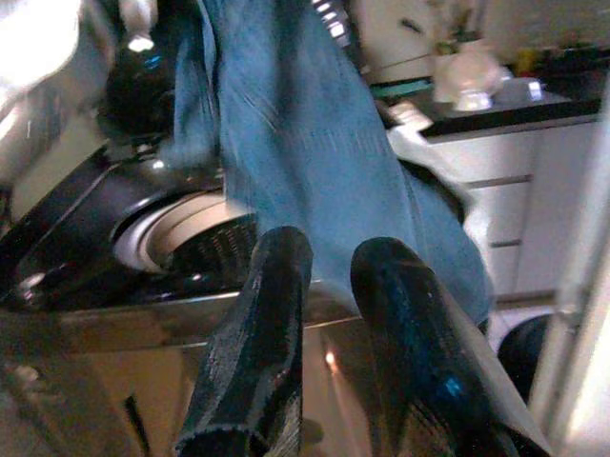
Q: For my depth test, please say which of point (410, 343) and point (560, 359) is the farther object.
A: Point (560, 359)
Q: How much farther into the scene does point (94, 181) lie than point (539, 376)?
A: 0.327 meters
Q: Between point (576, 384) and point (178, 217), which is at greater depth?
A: Point (178, 217)
